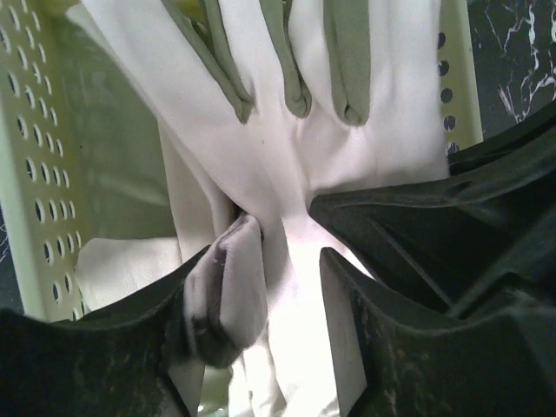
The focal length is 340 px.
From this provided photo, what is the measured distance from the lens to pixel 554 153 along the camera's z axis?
0.260ft

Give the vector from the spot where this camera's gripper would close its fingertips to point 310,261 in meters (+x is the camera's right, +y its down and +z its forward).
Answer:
(0.022, 0.009, 0.038)

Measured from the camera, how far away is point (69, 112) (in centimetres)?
18.0

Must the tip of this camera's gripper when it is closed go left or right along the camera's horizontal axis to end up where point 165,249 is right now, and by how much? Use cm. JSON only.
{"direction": "left", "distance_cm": 5.6}

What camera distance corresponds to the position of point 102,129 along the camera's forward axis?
0.185 metres

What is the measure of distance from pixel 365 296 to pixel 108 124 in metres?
0.165

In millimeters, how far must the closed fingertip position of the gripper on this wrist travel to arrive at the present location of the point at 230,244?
29

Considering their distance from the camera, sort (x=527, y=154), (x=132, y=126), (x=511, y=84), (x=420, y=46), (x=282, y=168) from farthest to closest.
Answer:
1. (x=511, y=84)
2. (x=132, y=126)
3. (x=282, y=168)
4. (x=420, y=46)
5. (x=527, y=154)

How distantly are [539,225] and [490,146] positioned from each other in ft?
0.131

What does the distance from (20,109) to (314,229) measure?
0.468ft

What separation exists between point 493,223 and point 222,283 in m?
0.087

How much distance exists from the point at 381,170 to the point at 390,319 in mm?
80

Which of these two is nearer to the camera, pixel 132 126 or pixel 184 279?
pixel 184 279

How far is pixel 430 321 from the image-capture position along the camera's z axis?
0.068 m

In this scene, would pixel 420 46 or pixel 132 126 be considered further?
pixel 132 126

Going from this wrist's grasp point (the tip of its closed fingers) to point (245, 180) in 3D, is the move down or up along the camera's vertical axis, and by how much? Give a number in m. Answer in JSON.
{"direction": "up", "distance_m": 0.032}

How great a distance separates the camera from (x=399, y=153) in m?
0.127

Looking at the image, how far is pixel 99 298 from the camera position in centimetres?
16.2

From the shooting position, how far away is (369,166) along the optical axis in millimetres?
142

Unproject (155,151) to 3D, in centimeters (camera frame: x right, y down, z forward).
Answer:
(-6.6, -3.4, 19.4)

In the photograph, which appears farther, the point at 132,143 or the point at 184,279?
the point at 132,143

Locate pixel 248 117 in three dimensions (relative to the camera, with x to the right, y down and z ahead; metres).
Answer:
(-0.010, -0.042, 0.153)

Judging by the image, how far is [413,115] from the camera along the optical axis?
0.392 feet

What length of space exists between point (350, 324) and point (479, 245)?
0.053 m

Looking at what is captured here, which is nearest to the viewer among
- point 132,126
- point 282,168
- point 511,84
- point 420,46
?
point 420,46

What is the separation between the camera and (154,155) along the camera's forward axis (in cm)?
19.4

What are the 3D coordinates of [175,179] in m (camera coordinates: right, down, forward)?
(-0.052, -0.017, 0.184)
